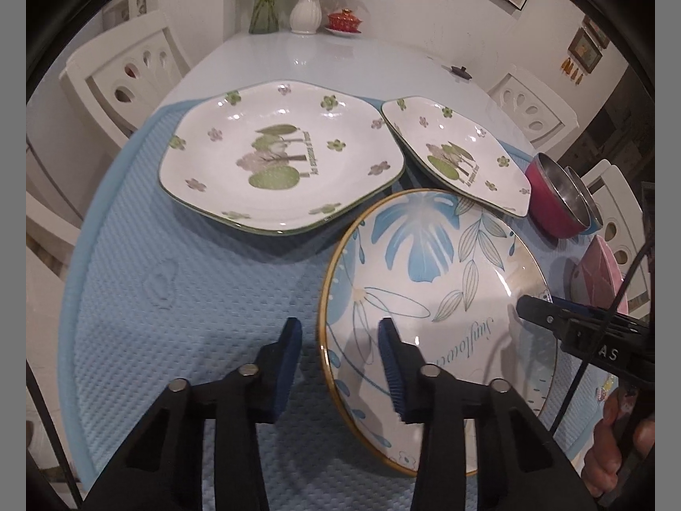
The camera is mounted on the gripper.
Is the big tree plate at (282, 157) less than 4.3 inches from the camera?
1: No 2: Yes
1: No
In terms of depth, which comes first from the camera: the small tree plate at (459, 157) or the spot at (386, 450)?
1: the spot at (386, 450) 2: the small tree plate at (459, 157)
1: the spot at (386, 450)
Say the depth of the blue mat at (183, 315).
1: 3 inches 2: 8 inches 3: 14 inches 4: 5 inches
4: 5 inches
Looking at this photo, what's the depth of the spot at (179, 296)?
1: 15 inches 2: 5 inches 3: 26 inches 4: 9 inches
2: 5 inches
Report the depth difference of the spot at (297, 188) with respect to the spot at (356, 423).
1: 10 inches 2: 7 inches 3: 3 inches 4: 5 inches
3: 3 inches
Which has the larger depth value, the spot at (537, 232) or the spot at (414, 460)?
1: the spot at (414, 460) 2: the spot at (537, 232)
2: the spot at (537, 232)
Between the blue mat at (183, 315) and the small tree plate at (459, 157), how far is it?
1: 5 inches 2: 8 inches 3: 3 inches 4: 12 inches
4: 12 inches
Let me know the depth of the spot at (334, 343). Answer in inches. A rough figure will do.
4 inches
